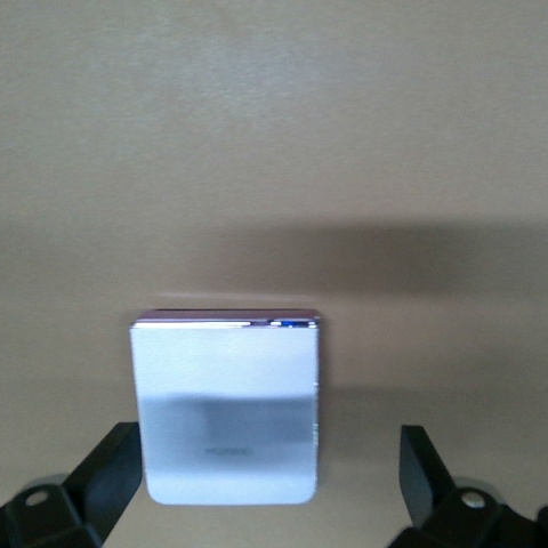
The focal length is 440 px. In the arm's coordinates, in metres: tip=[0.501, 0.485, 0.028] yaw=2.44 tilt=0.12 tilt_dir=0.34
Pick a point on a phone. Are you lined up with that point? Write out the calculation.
Phone: at (227, 404)
Where the gripper would land: (279, 416)
Gap right in the picture ~ -0.020 m
Gap up in the picture ~ 0.005 m
Picture right, in the arm's axes = (cos(yaw), sin(yaw)) = (cos(2.44), sin(2.44)) = (-0.764, 0.645)
Picture up, in the arm's axes = (-sin(yaw), cos(yaw)) = (-0.645, -0.764)
Move = gap right * picture right + gap up * picture up = -0.020 * (-0.764, 0.645) + 0.005 * (-0.645, -0.764) = (0.012, -0.017) m
Goal = tip + move = (0.501, 0.485) + (0.012, -0.017) = (0.513, 0.468) m
Distance to move = sqrt(0.012**2 + (-0.017)**2) = 0.021 m
Lined up (within 0.02 m)? 0.021 >= 0.02, so no
